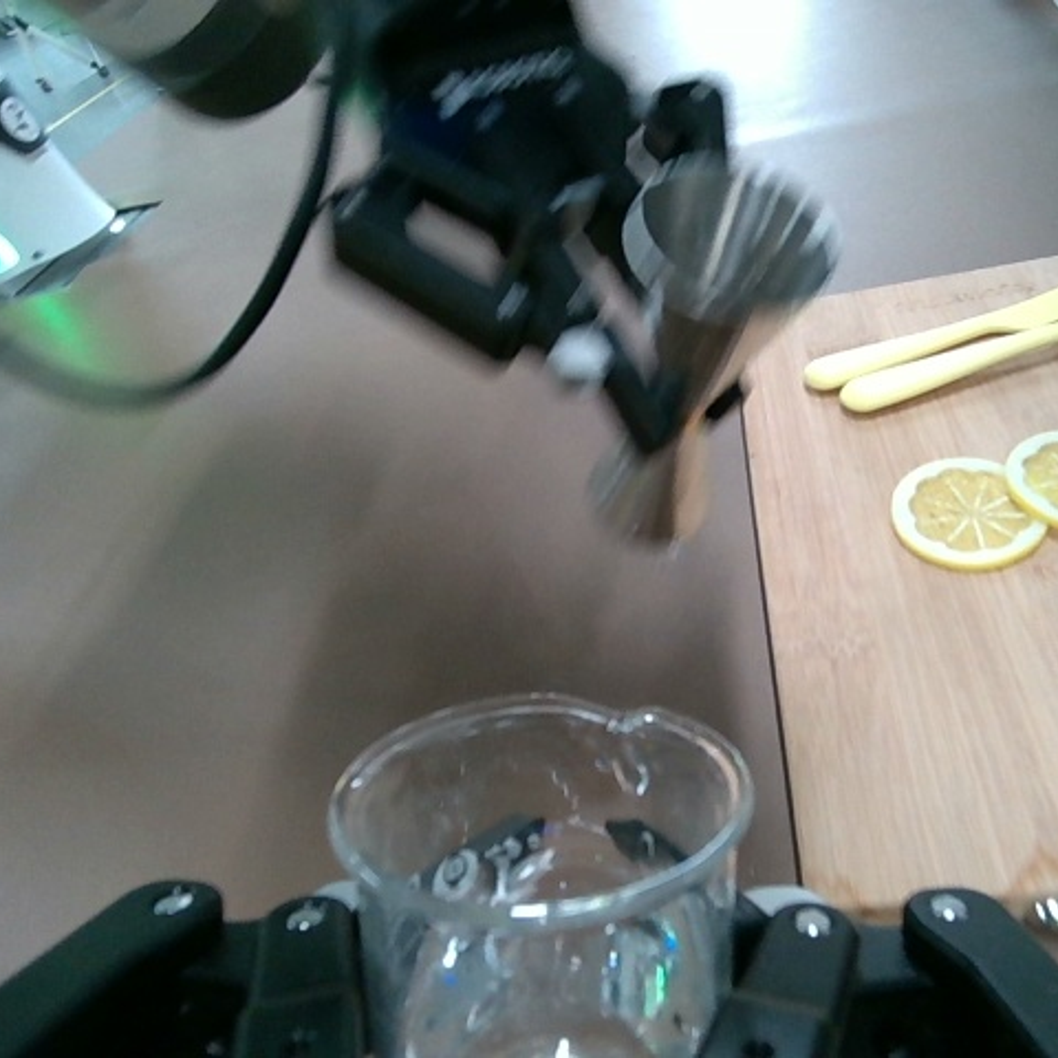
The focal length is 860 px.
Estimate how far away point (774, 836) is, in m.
0.274
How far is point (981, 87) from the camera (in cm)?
67.0
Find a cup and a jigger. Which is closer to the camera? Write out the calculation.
Cup: at (538, 843), depth ≈ 16.4 cm
Jigger: at (730, 247), depth ≈ 20.5 cm
Comparison: 16.4 < 20.5
Closer: cup
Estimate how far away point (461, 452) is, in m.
0.466
